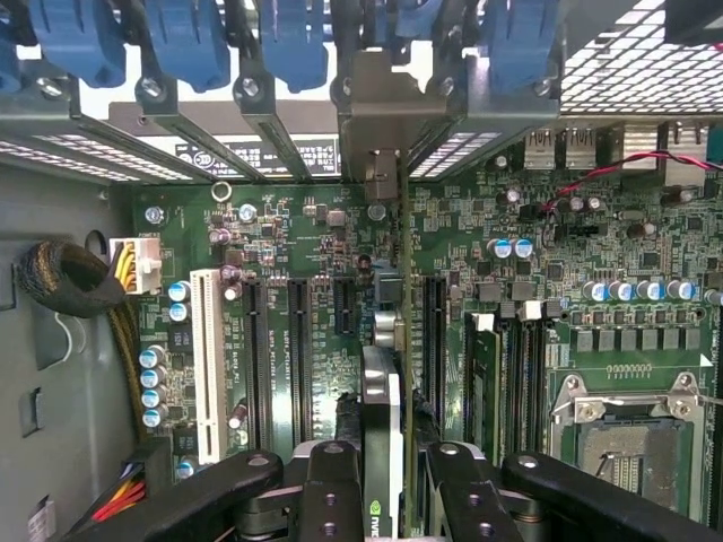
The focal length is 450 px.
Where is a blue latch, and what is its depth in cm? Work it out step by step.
Position in the image: (293, 40)
Edges: (263, 47), (324, 45)
Size in the image = sqrt((324 - 263)^2 + (47 - 45)^2) = 61 px
Real size ≈ 1.1 cm
Depth = focal length * real size / size in the image = 450 * 1.1 / 61 = 8.1 cm
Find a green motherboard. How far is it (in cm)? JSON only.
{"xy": [304, 236], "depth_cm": 20.3}
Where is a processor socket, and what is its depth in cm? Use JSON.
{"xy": [633, 434], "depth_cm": 21.3}
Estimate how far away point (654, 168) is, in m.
0.176
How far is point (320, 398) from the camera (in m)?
0.209
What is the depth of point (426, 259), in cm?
20.5
